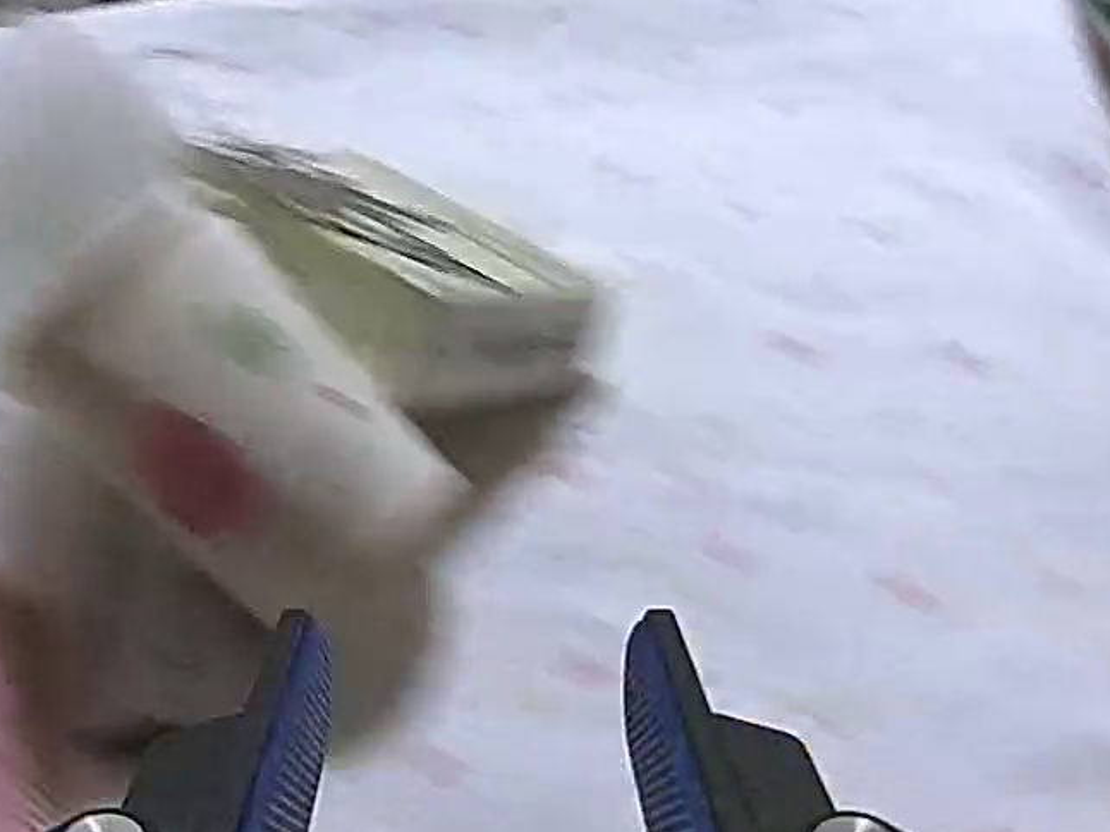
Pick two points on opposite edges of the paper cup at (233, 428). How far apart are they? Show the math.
Real span ≈ 5.4 cm
Edges: (148, 512), (330, 333)
Span in the image = √((330 - 148)² + (512 - 333)²) = 255 px
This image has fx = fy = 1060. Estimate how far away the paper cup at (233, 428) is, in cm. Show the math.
Distance = focal length · real span / span in the image = 1060 · 5.4 / 255 = 22.4 cm
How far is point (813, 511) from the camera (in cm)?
24.3
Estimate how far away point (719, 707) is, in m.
0.209
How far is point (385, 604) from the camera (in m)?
0.243
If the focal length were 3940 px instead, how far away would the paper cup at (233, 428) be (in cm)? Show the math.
Distance = focal length · real span / span in the image = 3940 · 5.4 / 255 = 83.4 cm
